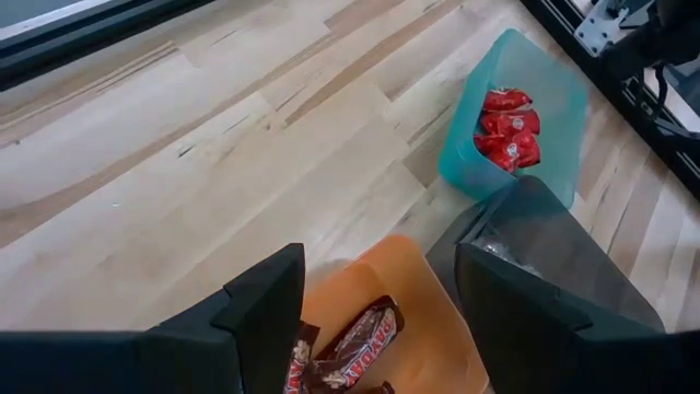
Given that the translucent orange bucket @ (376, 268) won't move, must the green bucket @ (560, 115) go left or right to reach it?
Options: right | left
left

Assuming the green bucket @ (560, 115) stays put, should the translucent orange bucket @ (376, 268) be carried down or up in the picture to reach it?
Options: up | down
up

